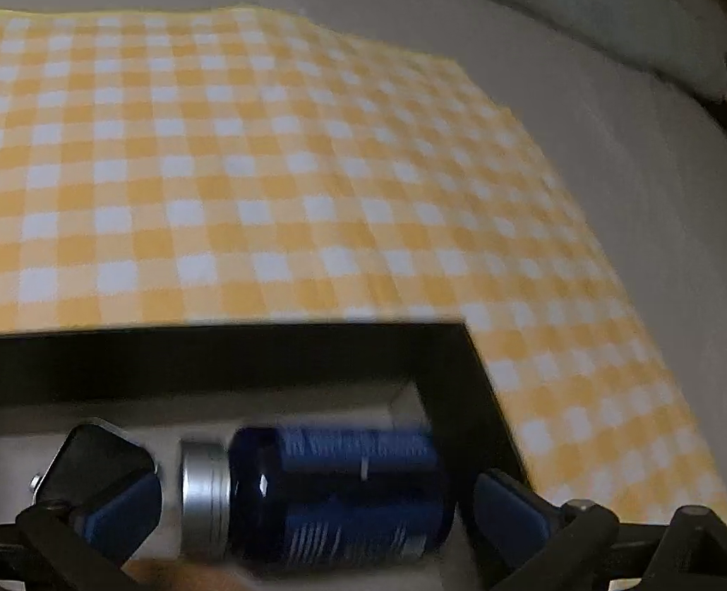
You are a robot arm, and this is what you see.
Question: Work out how far the surface at (198,101) is from the camera's viewpoint. Use centimeters. Roughly is fine.
Answer: 31

Question: Please identify which of the surface at (607,300) and the surface at (555,157) is nearest the camera.
Answer: surface at (607,300)

Question: The surface at (514,383) is how far from the camera? Use centimeters. Roughly is fine.
Answer: 26

Question: Estimate the camera's range to the surface at (682,372). Use centimeters. Roughly is fine.
Answer: 35

Question: how far the surface at (198,101) from the surface at (134,493)
Use centimeters. Roughly is fine.
Answer: 27

Question: Is the separation between the surface at (536,152) and the camera under 34 cm?
Answer: No

Question: the depth at the surface at (134,493)? Use centimeters. Roughly is fine.
Answer: 11

Question: Calculate the distance from the surface at (536,152) to the surface at (607,300). Use centimeters. Roughly is fine.
Answer: 17

